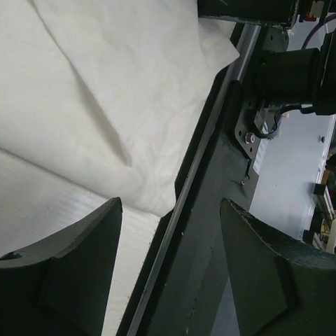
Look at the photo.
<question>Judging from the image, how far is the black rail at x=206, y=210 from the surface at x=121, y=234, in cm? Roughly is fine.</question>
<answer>It's about 11 cm.</answer>
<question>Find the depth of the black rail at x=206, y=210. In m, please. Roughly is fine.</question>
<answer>Somewhere near 0.29 m.</answer>
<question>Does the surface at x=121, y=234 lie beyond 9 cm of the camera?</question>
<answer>Yes.</answer>
